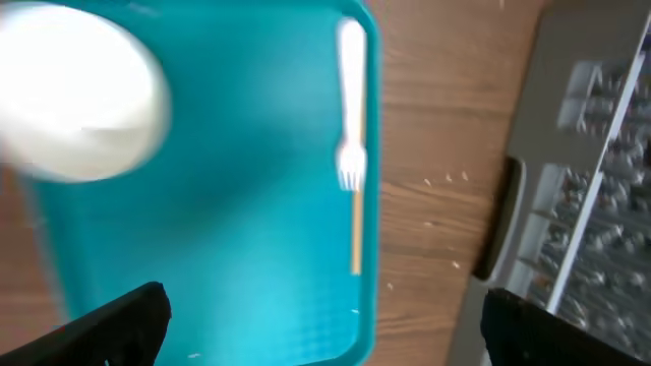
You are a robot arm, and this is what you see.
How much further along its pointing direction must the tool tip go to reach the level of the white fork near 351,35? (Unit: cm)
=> About 25.3 centimetres
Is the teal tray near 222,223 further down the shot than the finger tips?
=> No
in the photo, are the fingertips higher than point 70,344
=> Yes
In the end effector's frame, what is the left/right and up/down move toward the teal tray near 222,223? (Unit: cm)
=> Left by 10.2 centimetres, down by 10.5 centimetres
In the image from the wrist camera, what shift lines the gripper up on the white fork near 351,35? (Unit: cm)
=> Right by 2.2 centimetres, up by 6.2 centimetres
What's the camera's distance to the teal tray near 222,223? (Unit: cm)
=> About 32.4 centimetres
